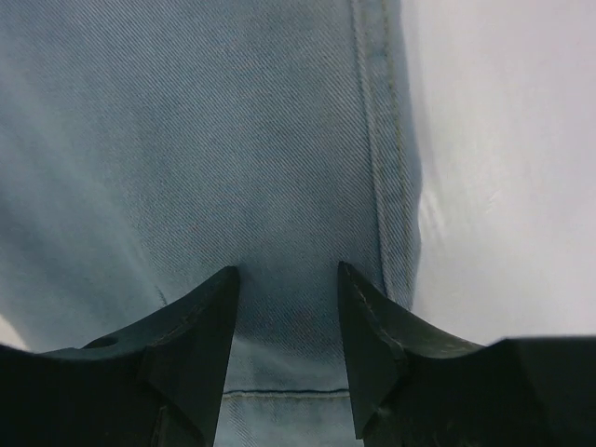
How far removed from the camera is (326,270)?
14.5 centimetres

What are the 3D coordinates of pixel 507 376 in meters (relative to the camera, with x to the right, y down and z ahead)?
(0.019, 0.014, 0.033)

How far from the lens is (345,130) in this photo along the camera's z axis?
0.128 metres

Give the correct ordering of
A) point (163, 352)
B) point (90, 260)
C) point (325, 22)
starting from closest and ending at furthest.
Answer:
1. point (163, 352)
2. point (325, 22)
3. point (90, 260)

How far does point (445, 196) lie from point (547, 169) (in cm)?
4.2

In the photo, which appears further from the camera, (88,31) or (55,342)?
(55,342)

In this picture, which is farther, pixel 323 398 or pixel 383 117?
pixel 323 398

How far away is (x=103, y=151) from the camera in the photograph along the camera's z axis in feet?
0.446

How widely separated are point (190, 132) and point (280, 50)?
43mm

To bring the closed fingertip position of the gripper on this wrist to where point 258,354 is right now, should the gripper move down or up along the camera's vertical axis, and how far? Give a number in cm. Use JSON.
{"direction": "down", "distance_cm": 3.7}

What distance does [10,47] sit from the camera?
0.409ft

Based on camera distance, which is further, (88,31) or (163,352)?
(88,31)

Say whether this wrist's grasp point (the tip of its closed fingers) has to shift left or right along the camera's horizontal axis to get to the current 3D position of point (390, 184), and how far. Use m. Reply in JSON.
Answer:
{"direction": "right", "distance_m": 0.039}

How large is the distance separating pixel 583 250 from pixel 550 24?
0.095m

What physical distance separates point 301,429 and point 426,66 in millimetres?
171

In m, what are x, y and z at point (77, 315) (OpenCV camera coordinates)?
(-0.100, 0.040, 0.161)

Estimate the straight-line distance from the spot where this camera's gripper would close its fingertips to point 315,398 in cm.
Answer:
6.6

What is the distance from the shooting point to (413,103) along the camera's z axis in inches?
5.33

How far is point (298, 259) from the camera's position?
5.64 inches

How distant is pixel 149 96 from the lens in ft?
0.419

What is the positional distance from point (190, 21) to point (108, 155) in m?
0.057

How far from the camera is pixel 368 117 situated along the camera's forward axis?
0.127 m

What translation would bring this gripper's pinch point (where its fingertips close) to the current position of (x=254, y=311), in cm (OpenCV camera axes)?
(-1.3, 1.6, 0.2)

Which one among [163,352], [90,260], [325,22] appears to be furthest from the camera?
[90,260]

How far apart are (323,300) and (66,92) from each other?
125mm

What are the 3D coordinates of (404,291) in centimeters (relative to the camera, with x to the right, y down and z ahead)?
(4.5, 2.7, 15.2)

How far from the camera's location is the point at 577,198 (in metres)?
0.150
